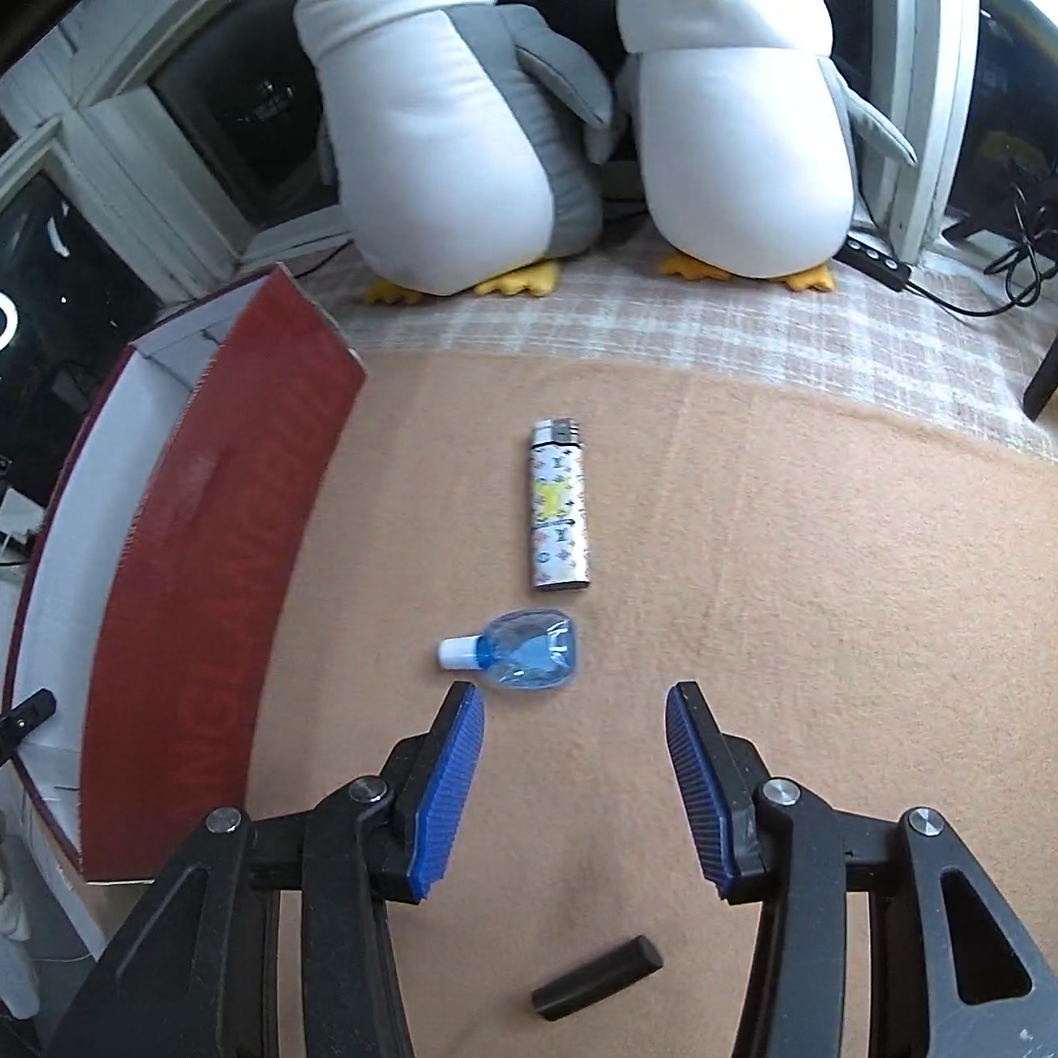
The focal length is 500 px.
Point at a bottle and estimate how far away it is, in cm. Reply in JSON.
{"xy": [526, 649], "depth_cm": 19.4}
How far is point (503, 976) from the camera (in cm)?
15.5
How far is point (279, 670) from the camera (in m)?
0.23
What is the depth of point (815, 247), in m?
0.21
